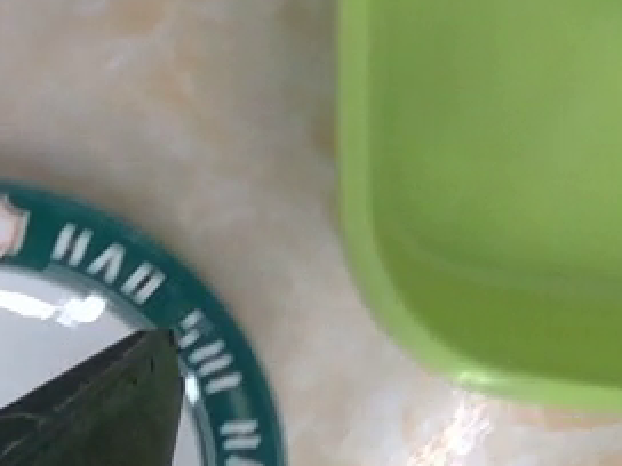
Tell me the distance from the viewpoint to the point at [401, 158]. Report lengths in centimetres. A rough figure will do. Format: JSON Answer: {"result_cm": 35}
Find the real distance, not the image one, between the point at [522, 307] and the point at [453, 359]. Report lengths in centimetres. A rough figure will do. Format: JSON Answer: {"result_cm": 8}
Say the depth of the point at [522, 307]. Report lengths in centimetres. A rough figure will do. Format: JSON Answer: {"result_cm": 34}
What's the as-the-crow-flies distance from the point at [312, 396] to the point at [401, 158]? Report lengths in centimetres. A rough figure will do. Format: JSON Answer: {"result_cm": 9}
